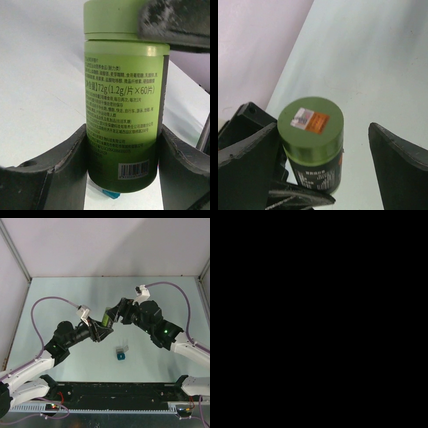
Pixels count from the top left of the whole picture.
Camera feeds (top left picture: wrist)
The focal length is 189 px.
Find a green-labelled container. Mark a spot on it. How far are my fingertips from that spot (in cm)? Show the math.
Where the fingertips would meet: pixel (126, 129), depth ~ 14.9 cm
Green-labelled container: pixel (122, 109), depth ~ 9.7 cm
Ahead = object depth - fingertip depth = 9.7 - 14.9 = -5.2 cm
Right of the fingertips ~ -0.1 cm
Down from the fingertips ~ -1.7 cm
Straight-line distance = sqrt(ahead**2 + right**2 + down**2) = sqrt((-5.2)**2 + (-0.1)**2 + (-1.7)**2) = 5.5 cm
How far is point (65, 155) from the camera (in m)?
0.09
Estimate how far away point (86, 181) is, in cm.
12.2
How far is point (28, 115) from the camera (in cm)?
34.9
